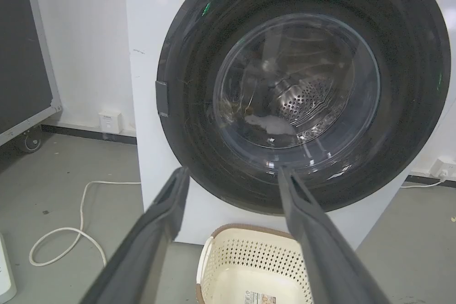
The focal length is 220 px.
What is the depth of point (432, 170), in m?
1.110
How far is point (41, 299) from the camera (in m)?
0.511
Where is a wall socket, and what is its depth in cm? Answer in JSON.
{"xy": [444, 164], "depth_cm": 106.1}
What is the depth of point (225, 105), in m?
0.454
